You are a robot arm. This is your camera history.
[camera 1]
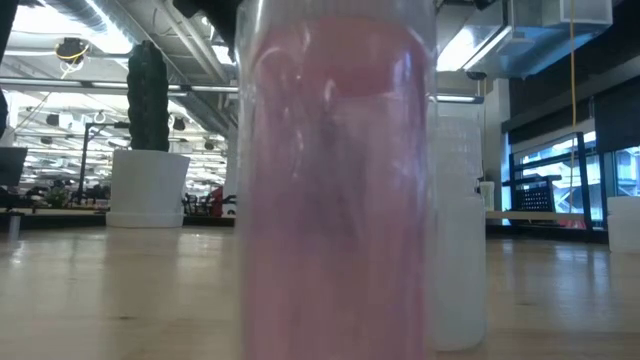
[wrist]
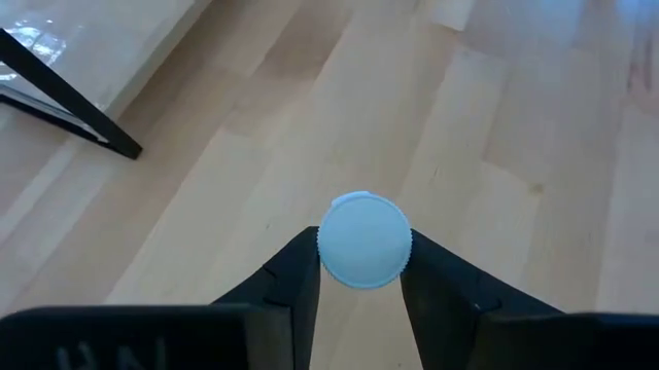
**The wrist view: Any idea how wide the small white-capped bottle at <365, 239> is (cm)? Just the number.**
2.6

